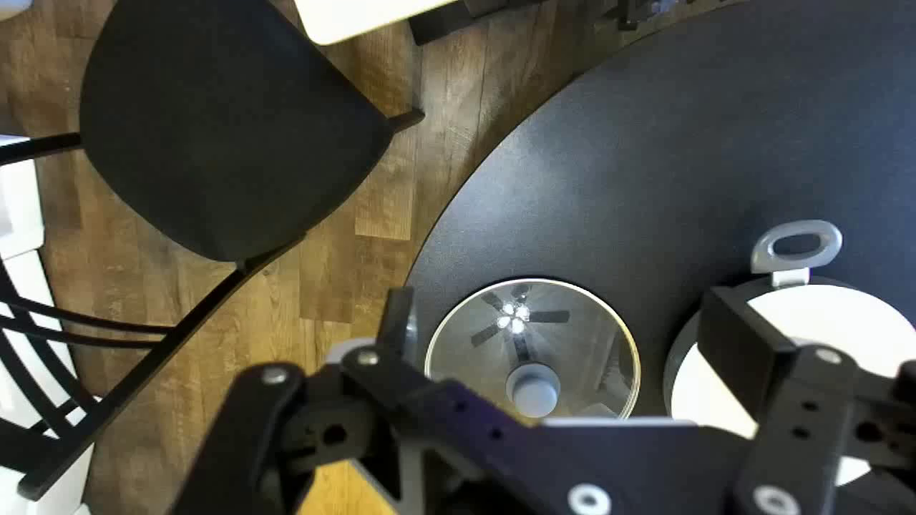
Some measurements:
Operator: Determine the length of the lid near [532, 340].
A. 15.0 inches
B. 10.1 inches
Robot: B
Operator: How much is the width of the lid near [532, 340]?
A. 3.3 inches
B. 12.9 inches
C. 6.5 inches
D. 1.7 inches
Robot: C
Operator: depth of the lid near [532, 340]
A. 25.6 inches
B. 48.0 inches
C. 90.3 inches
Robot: A
